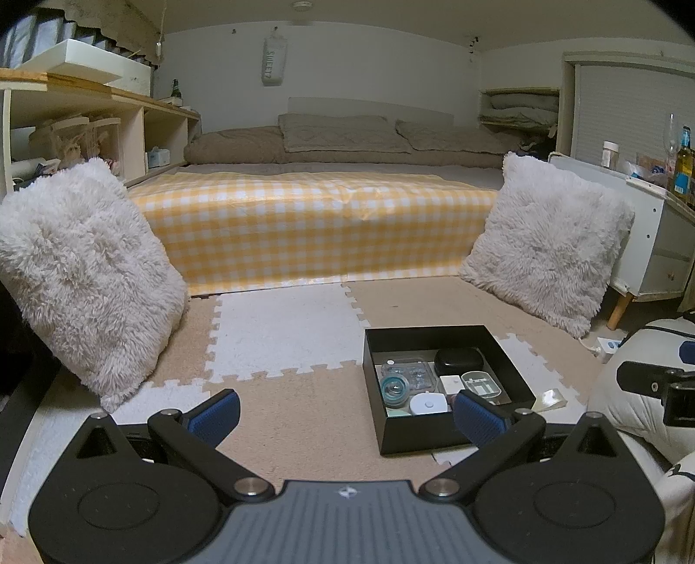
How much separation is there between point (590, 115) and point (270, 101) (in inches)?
74.39

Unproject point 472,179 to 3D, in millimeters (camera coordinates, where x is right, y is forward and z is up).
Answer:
(719, 1628, 774)

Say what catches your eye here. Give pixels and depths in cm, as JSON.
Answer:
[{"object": "black open box", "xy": [417, 443], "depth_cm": 35.5}]

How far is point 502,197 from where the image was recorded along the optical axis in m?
0.70

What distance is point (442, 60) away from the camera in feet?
5.58

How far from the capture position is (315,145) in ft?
5.14

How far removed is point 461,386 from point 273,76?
6.552 ft

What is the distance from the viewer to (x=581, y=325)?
1.933ft

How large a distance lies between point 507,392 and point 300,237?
498mm

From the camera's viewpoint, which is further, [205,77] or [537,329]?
[205,77]

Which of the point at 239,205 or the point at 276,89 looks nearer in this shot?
the point at 239,205

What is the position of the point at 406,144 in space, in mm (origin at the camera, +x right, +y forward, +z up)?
(366, 1743, 1039)

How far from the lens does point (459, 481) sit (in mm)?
61

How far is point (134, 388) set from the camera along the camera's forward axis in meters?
0.41

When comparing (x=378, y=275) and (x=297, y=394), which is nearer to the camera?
(x=297, y=394)

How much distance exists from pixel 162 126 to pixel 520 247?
1.69 m

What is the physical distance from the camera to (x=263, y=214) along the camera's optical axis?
0.61 meters

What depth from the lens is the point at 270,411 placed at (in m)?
0.42
